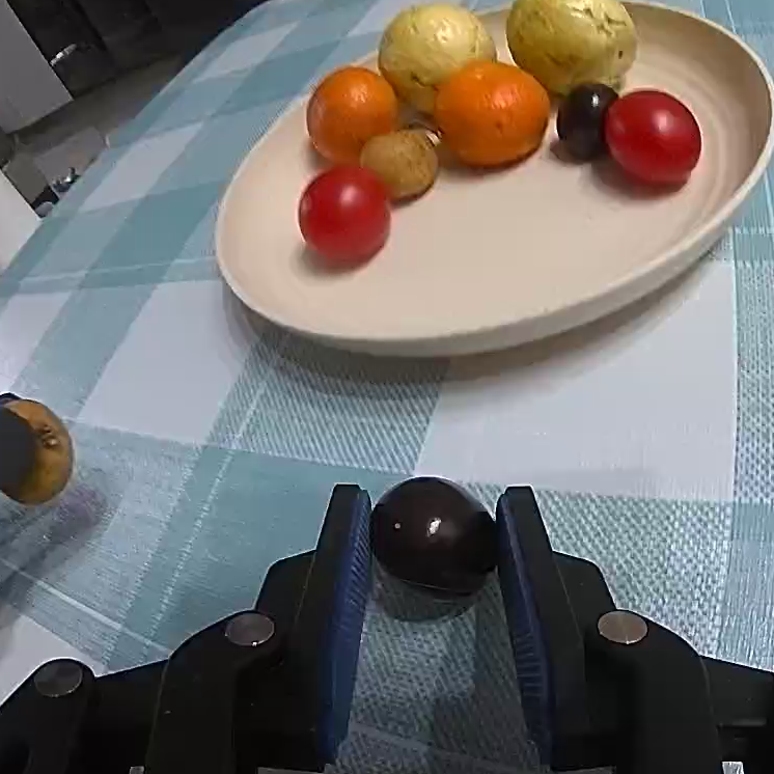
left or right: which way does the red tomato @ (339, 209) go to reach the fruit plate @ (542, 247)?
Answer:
right
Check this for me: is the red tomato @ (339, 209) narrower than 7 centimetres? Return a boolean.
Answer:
True
